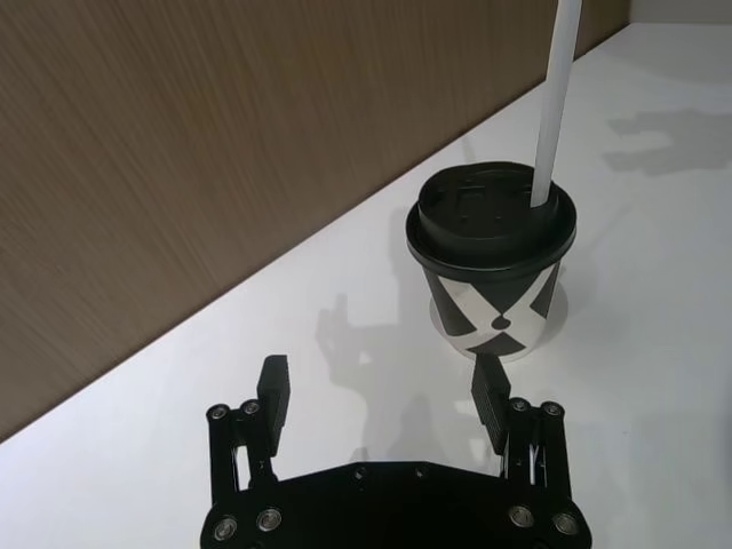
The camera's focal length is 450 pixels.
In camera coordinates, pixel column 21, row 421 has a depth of 33.5 centimetres.
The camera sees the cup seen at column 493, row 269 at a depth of 21.8 centimetres.
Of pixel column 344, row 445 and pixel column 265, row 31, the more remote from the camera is pixel column 265, row 31.
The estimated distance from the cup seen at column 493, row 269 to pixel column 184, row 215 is 24.8 centimetres.
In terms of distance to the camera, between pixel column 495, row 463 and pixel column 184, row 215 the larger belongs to pixel column 184, row 215.
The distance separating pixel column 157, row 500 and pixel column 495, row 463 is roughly 19.8 centimetres.
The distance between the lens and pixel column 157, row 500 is 26.5 centimetres.
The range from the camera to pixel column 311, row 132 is 39.3 centimetres.
